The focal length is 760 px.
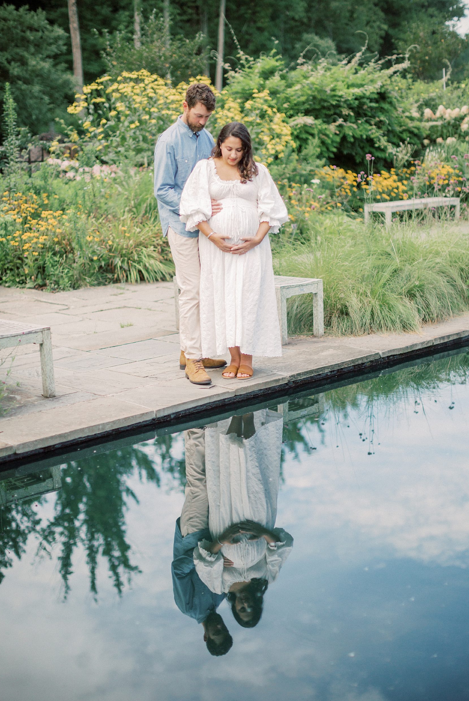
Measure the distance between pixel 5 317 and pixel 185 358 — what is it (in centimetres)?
249

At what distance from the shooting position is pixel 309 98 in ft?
40.0

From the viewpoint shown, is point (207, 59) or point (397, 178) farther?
point (207, 59)

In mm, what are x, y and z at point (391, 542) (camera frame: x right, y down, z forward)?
(648, 794, 3127)

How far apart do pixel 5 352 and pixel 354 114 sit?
8517 mm

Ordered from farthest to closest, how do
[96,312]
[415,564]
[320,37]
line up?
[320,37] → [96,312] → [415,564]

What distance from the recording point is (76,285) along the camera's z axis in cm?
863

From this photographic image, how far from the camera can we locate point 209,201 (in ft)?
15.6

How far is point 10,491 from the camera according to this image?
370 cm

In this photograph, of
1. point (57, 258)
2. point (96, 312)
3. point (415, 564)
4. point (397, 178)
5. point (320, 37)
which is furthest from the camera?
point (320, 37)

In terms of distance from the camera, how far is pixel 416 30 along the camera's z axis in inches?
1588

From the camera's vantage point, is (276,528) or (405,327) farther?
(405,327)

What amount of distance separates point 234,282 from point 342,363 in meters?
1.19

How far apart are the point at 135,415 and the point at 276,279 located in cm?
224

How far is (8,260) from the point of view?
8.78m

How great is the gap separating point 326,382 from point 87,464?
6.90ft

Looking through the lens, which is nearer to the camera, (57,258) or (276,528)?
(276,528)

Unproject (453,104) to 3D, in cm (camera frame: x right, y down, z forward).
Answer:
(483, -544, 1677)

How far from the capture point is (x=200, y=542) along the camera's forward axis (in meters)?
3.15

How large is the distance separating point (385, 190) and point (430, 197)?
33.8 inches

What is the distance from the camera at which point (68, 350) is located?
232 inches

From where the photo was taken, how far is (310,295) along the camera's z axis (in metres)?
6.50

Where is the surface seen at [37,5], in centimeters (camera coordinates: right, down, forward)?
(-809, -1418, 3116)
